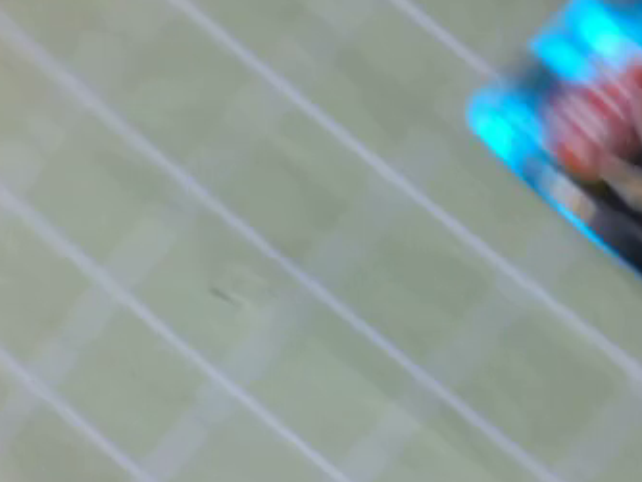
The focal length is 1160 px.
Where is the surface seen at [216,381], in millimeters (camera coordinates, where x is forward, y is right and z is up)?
(367, -33, -44)

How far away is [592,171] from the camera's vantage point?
332mm

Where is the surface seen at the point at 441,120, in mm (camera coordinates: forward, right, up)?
(358, 36, 37)

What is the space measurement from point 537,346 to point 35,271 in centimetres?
16.2

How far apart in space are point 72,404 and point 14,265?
0.05 m

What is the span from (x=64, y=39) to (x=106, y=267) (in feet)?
0.24

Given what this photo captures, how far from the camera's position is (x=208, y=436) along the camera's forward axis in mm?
367

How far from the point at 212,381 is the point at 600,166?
0.14 metres

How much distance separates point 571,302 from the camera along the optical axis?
13.67 inches

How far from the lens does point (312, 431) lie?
36.0 cm

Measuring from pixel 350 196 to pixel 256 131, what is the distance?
3.6 cm

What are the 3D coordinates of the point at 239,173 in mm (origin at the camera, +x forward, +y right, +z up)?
(367, -25, 21)

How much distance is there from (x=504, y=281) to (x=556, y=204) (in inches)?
1.10

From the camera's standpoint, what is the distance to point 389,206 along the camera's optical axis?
0.36m

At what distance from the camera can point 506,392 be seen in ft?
1.15

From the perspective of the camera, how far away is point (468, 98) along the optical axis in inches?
14.05

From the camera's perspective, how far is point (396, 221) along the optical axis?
35.9cm

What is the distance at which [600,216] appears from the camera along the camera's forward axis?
333 mm
